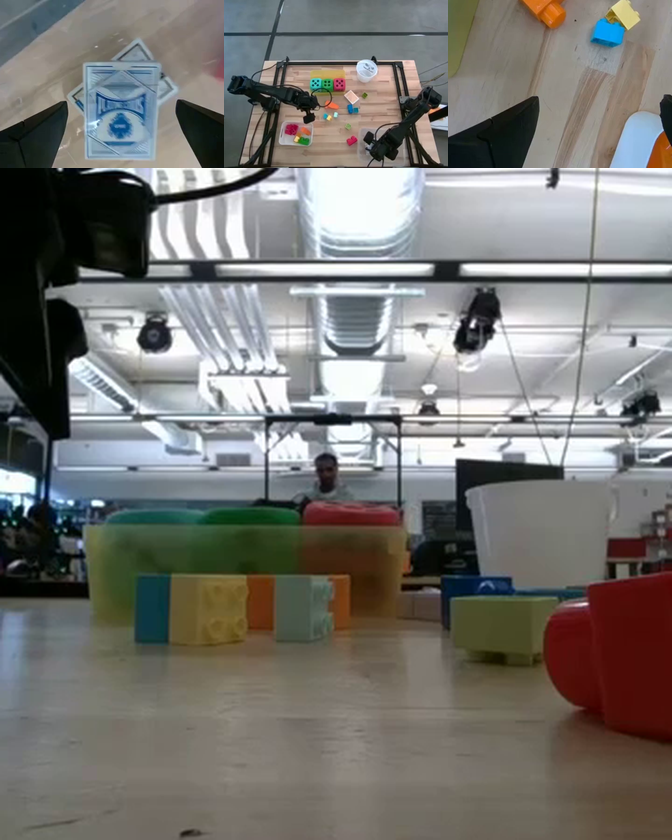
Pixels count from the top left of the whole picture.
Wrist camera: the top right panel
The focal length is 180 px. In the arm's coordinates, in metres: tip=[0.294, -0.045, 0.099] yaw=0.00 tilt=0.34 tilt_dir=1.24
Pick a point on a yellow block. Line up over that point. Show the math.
Yellow block: at (625, 13)
Spot straight below the gripper: (581, 84)
Gap right in the image ≈ 0.046 m
Gap up in the image ≈ 0.082 m
Image right, in the arm's axes = (cos(yaw), sin(yaw)) = (cos(0.00), sin(0.00)) = (1.000, 0.000)
Image up, in the arm's axes = (-sin(yaw), cos(yaw)) = (0.000, 1.000)
Move = gap right × image right + gap up × image up = 0.046 × (1.000, 0.000) + 0.082 × (0.000, 1.000) = (0.046, 0.082) m
Goal = tip + move = (0.294, -0.045) + (0.046, 0.082) = (0.340, 0.037) m
Length of the move = √(0.046² + 0.082²) = 0.094 m
Lined up before moving (within 0.02 m)? 0.094 ≥ 0.02, so no
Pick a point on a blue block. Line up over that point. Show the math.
Blue block: at (607, 32)
Spot straight below the gripper: (581, 84)
Gap right in the image ≈ 0.027 m
Gap up in the image ≈ 0.060 m
Image right, in the arm's axes = (cos(yaw), sin(yaw)) = (cos(0.00), sin(0.00)) = (1.000, 0.000)
Image up, in the arm's axes = (-sin(yaw), cos(yaw)) = (0.000, 1.000)
Move = gap right × image right + gap up × image up = 0.027 × (1.000, 0.000) + 0.060 × (0.000, 1.000) = (0.027, 0.060) m
Goal = tip + move = (0.294, -0.045) + (0.027, 0.060) = (0.321, 0.015) m
Length of the move = √(0.027² + 0.060²) = 0.066 m
Lined up before moving (within 0.02 m)? 0.066 ≥ 0.02, so no
